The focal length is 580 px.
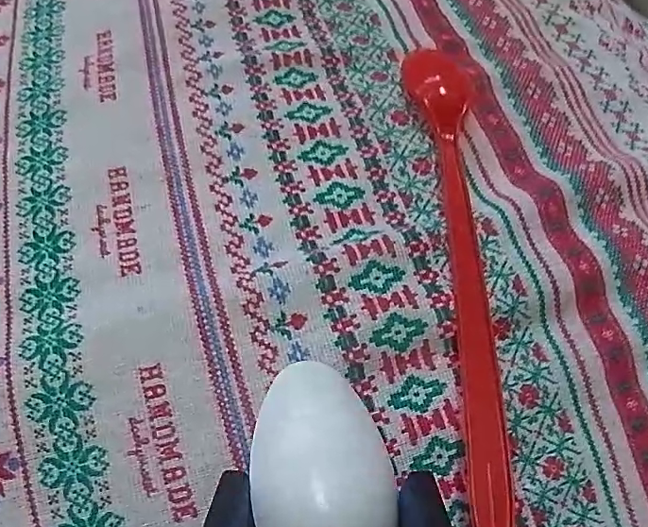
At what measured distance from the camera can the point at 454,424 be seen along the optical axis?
150mm

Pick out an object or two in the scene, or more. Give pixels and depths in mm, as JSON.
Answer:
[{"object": "white spoon", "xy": [326, 489], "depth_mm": 114}]

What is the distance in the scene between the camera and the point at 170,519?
12.8 centimetres

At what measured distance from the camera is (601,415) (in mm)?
158

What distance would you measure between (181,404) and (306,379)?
34 mm

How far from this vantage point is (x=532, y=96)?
0.719 ft

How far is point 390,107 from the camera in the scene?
0.20 meters

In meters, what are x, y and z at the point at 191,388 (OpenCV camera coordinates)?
(-0.034, 0.032, 0.145)

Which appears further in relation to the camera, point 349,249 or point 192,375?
point 349,249

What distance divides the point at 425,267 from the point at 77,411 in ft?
0.35

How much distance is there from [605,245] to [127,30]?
7.67 inches

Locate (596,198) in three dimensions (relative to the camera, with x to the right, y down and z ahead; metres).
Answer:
(0.099, -0.026, 0.196)

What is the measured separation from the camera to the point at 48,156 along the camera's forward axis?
0.17 metres

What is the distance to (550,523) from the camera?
0.461ft

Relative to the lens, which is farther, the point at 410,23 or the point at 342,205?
the point at 410,23

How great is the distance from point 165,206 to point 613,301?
14.7 centimetres

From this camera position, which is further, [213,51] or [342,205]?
[213,51]

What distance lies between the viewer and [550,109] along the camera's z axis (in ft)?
0.71
